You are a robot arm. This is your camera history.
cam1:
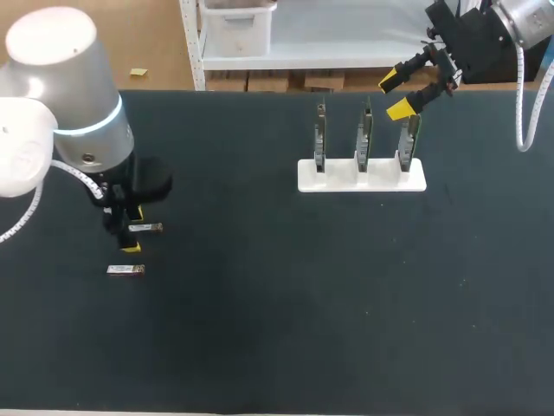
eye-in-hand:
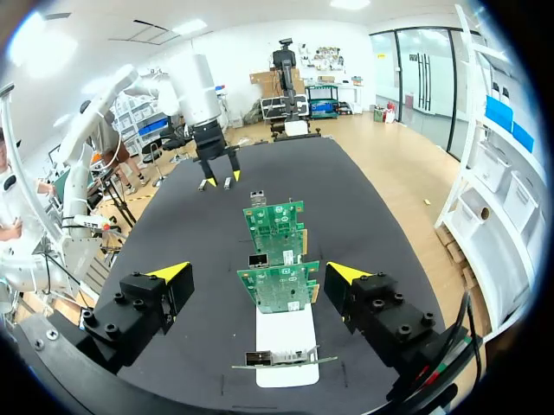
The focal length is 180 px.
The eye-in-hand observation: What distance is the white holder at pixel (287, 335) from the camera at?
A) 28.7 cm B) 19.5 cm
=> B)
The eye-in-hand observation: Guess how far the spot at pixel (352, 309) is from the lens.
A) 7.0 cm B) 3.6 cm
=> A)
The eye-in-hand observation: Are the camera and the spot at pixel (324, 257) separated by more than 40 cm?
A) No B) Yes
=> A)
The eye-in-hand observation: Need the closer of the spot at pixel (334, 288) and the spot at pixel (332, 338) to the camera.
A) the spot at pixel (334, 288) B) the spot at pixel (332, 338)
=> A)
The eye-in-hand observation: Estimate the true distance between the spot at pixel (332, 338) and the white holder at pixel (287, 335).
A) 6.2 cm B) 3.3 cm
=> A)
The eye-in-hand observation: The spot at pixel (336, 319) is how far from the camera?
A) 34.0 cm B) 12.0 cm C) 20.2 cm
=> C)
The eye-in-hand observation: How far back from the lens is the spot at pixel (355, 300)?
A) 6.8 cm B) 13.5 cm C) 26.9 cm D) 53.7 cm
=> A)
